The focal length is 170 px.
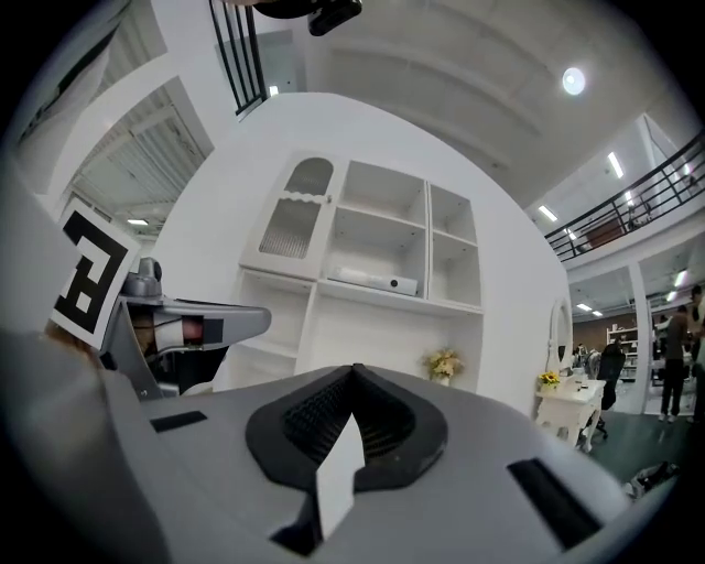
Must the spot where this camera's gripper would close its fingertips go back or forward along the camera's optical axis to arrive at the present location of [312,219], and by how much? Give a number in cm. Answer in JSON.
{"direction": "forward", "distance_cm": 49.0}

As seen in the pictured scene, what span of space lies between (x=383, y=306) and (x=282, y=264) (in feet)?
1.603

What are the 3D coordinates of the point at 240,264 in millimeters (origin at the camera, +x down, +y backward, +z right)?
(-67, -524, -396)

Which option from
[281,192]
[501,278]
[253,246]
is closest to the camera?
[253,246]

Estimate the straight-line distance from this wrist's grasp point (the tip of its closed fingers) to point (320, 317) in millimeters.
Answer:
659

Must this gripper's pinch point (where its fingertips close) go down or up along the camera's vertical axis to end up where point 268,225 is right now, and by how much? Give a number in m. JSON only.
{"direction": "up", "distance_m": 0.274}

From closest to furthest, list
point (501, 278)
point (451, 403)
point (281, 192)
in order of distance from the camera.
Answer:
point (451, 403)
point (281, 192)
point (501, 278)

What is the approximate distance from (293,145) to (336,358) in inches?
58.06

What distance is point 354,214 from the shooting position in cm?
65.9

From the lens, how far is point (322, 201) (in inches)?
24.34

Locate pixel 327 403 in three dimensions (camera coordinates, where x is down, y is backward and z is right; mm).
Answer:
(65, -79, -14)

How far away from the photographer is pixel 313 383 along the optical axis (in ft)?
0.263

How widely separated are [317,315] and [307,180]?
1.984 feet

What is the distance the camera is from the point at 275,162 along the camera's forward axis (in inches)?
37.75

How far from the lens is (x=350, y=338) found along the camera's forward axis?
73.6cm

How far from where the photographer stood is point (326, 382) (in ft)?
0.271

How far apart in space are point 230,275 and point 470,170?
6.958 ft

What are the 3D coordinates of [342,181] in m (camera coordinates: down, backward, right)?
(-0.445, -0.656, -0.047)

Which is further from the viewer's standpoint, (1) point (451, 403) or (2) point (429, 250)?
(2) point (429, 250)

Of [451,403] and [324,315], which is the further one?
[324,315]

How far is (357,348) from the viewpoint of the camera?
72.8 centimetres

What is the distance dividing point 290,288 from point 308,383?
2.079 ft

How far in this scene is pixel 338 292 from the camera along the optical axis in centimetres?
65.4

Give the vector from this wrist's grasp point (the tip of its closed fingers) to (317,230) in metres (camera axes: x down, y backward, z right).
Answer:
(-0.245, -0.475, -0.120)

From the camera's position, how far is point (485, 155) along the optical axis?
11.391 feet

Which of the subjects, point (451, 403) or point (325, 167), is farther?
point (325, 167)

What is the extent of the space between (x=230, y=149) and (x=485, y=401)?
6.115 ft
